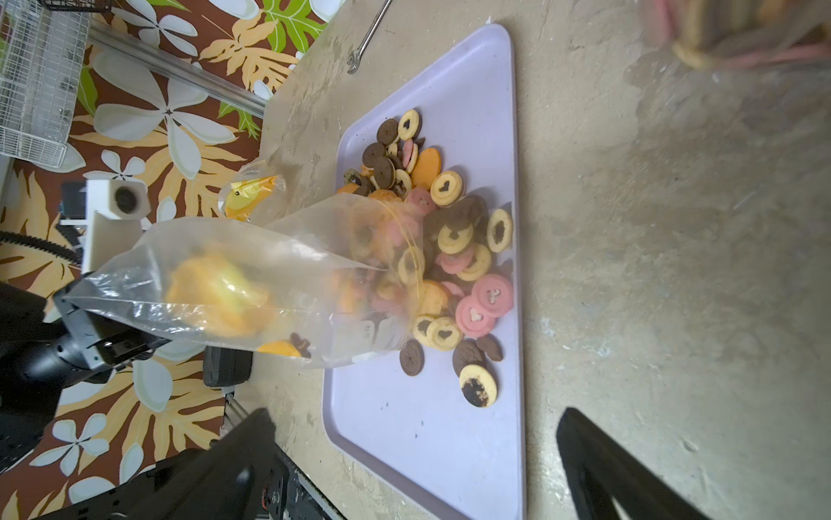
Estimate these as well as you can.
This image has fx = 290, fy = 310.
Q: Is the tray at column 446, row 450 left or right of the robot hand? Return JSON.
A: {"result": "right"}
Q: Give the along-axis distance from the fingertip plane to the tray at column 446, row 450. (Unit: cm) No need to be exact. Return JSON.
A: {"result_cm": 9}
